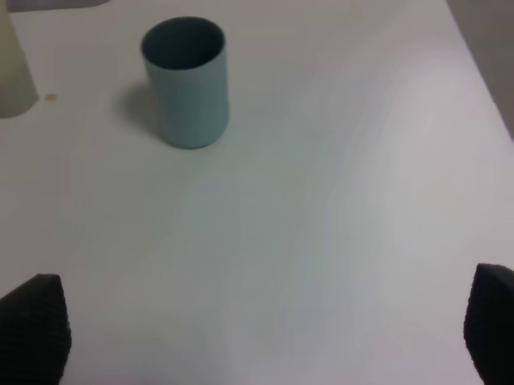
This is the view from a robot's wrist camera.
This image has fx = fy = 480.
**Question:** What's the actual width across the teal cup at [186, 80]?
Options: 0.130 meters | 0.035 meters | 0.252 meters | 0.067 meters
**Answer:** 0.067 meters

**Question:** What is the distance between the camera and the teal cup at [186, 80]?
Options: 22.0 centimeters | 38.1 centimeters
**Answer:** 38.1 centimeters

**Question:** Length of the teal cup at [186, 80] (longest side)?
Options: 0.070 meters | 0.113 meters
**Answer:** 0.113 meters

